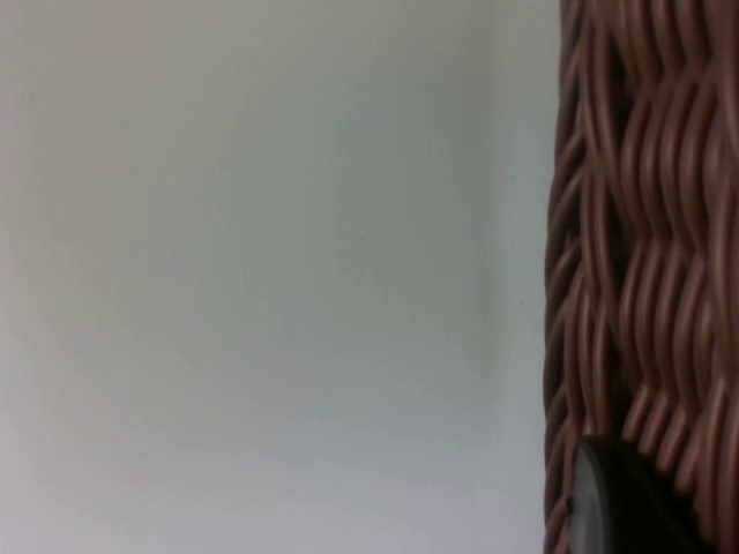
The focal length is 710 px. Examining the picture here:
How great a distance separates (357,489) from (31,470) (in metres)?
0.146

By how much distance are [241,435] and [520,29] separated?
0.252 metres

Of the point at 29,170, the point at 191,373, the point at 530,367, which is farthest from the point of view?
the point at 530,367

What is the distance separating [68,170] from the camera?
29.8 cm

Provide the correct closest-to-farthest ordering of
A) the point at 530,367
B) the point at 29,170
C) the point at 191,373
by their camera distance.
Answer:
the point at 29,170, the point at 191,373, the point at 530,367

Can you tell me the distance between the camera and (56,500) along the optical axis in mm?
301

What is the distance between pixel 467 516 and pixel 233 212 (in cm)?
19.8

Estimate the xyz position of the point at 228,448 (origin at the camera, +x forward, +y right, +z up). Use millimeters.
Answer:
(327, -67, -73)

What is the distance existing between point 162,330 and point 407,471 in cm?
14.1

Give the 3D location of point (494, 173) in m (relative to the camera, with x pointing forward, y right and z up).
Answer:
(0.373, 0.064, 0.061)

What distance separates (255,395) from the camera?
0.330 m

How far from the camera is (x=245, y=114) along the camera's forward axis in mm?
325

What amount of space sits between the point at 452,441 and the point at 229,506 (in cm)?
11.7

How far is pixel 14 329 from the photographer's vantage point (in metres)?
0.293

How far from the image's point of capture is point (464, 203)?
367 millimetres

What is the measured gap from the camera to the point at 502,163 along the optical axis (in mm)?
375

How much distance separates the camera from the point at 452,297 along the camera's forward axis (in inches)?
14.43

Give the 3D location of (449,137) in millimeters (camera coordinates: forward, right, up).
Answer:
(363, 39, 78)

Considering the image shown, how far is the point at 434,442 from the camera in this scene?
0.366 meters

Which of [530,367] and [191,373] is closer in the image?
[191,373]

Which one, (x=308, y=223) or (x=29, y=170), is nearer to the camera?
(x=29, y=170)

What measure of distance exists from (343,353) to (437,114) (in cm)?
13.0

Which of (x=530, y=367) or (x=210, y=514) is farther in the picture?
(x=530, y=367)
